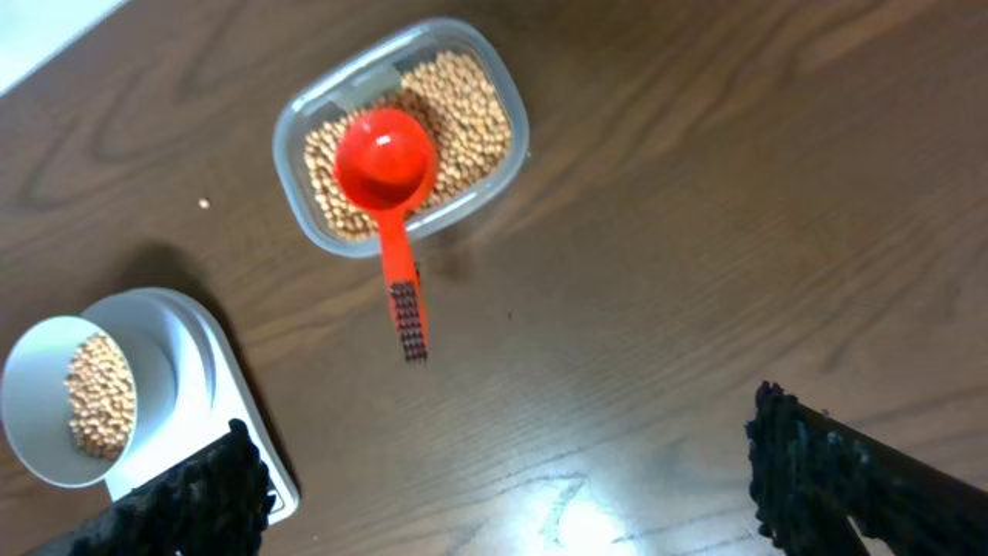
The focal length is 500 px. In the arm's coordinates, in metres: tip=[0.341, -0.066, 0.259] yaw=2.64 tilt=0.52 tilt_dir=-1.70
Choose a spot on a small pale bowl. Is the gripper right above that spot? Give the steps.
Small pale bowl: at (36, 406)
Spot straight below the gripper: (567, 344)
Gap right in the picture ≈ -0.390 m
Gap up in the picture ≈ -0.053 m
Picture right, in the arm's axes = (cos(yaw), sin(yaw)) = (cos(2.64), sin(2.64)) = (-0.877, 0.481)
Picture up, in the arm's axes = (-sin(yaw), cos(yaw)) = (-0.481, -0.877)
Move = gap right × picture right + gap up × picture up = -0.390 × (-0.877, 0.481) + (-0.053) × (-0.481, -0.877) = (0.368, -0.141) m
New position = tip + move = (0.341, -0.066) + (0.368, -0.141) = (0.709, -0.207) m
Length of the move = √(0.368² + (-0.141)²) = 0.394 m
Lined up (within 0.02 m)? 0.394 ≥ 0.02, so no
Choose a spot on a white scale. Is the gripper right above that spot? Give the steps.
White scale: at (156, 311)
Spot straight below the gripper: (567, 344)
Gap right in the picture ≈ -0.312 m
Gap up in the picture ≈ 0.019 m
Picture right, in the arm's axes = (cos(yaw), sin(yaw)) = (cos(2.64), sin(2.64)) = (-0.877, 0.481)
Picture up, in the arm's axes = (-sin(yaw), cos(yaw)) = (-0.481, -0.877)
Move = gap right × picture right + gap up × picture up = -0.312 × (-0.877, 0.481) + 0.019 × (-0.481, -0.877) = (0.264, -0.167) m
New position = tip + move = (0.341, -0.066) + (0.264, -0.167) = (0.605, -0.233) m
Length of the move = √(0.264² + (-0.167)²) = 0.312 m
Lined up (within 0.02 m)? 0.312 ≥ 0.02, so no
